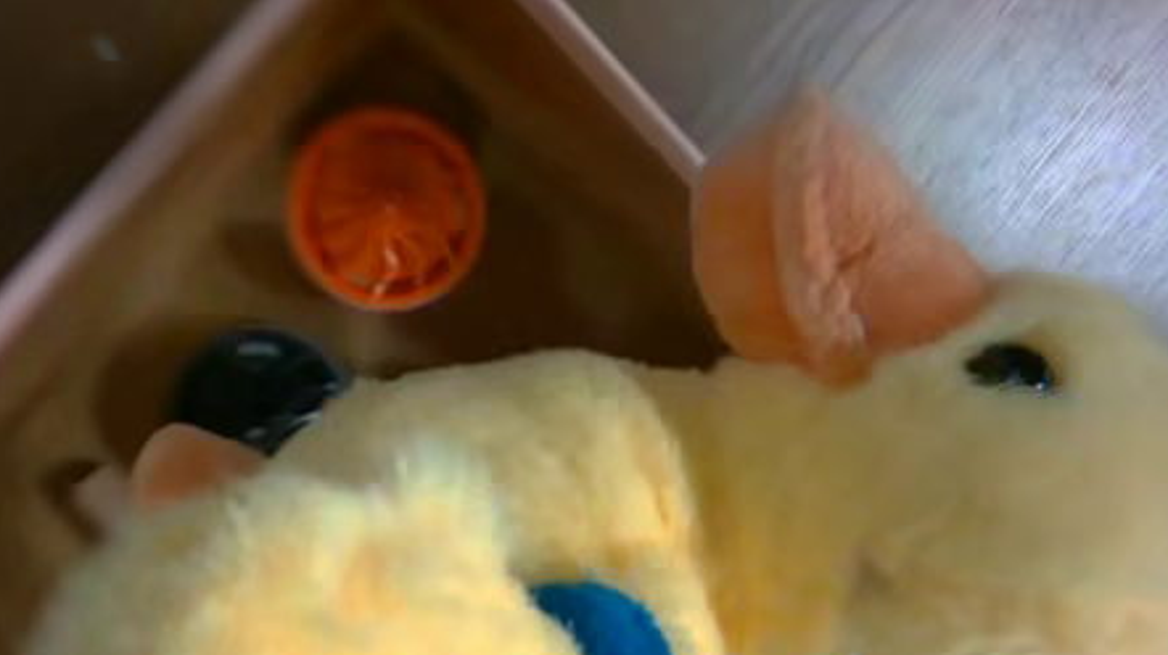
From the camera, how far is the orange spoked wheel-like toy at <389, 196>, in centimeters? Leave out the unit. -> 22.4
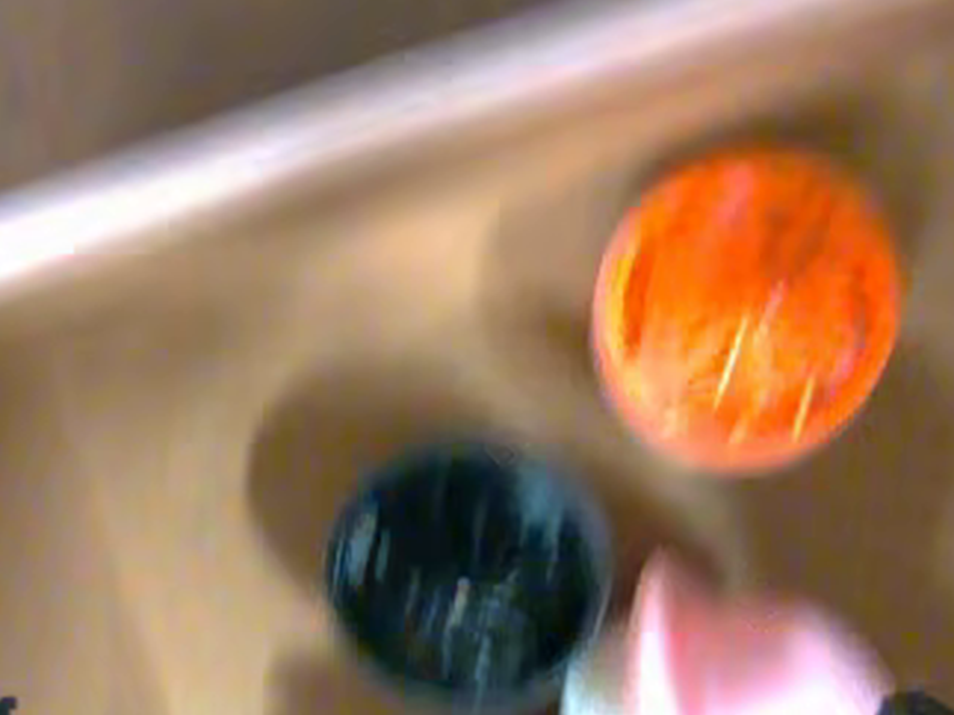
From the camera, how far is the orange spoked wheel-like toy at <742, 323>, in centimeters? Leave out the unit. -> 16.5
